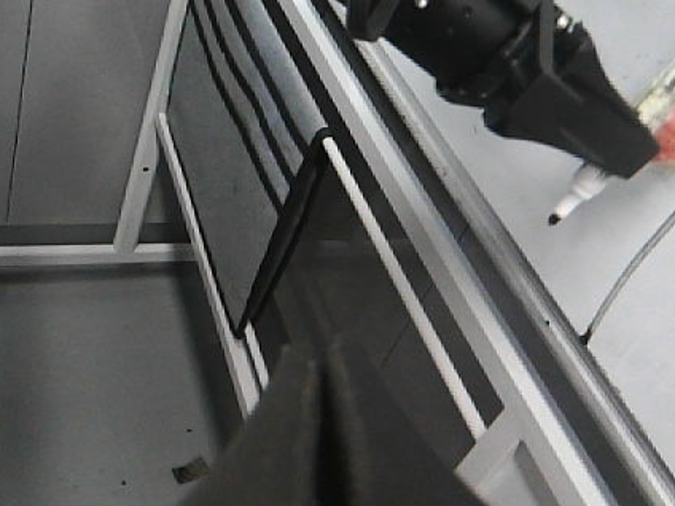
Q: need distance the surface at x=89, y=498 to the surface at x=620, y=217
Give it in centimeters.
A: 96.9 centimeters.
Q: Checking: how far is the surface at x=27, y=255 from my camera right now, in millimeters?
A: 1300 millimeters.
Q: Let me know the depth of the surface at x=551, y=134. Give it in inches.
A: 12.7 inches.
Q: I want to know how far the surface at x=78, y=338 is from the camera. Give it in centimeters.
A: 130.7 centimeters.
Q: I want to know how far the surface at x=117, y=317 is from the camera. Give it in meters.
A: 1.357 meters.
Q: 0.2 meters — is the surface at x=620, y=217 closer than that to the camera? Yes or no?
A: No.
